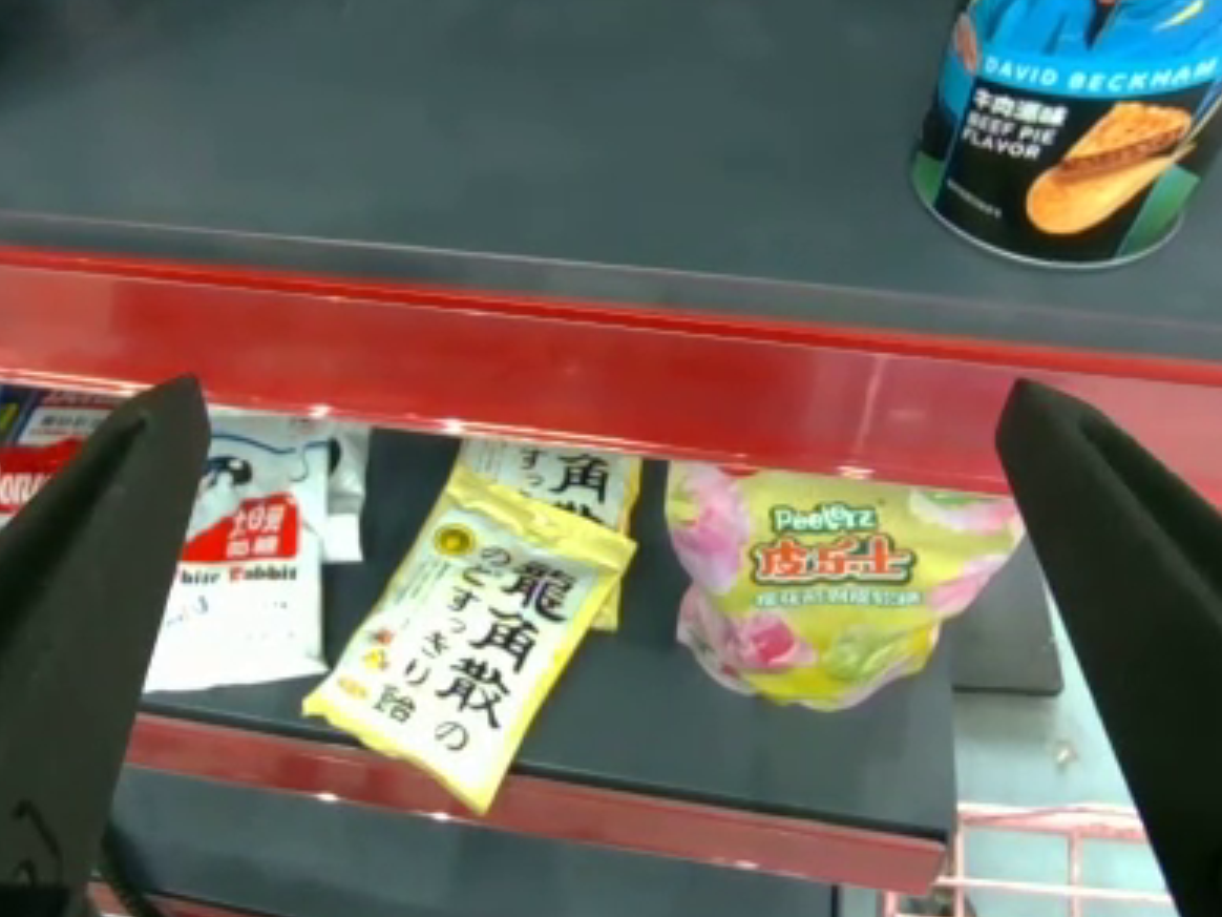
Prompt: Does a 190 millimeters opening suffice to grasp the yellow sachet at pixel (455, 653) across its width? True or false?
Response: true

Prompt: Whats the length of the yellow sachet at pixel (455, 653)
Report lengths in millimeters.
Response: approx. 186 millimeters

